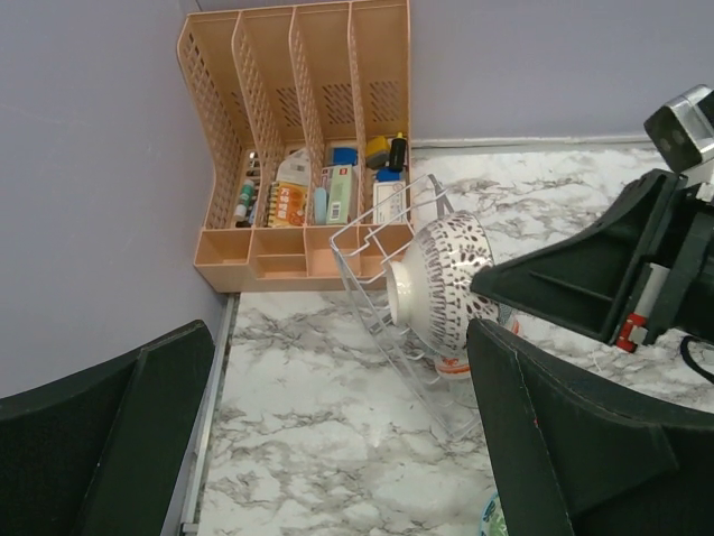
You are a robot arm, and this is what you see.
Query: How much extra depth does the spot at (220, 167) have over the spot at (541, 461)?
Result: approximately 64.9 centimeters
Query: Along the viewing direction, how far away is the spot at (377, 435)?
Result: approximately 58.4 centimeters
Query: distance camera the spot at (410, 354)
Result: approximately 63.1 centimeters
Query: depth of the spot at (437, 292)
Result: approximately 28.7 centimeters
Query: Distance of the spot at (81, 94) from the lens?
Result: approximately 43.2 centimeters
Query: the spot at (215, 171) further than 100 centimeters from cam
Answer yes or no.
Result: no
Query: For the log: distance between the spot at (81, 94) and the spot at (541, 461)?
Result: approximately 50.8 centimeters
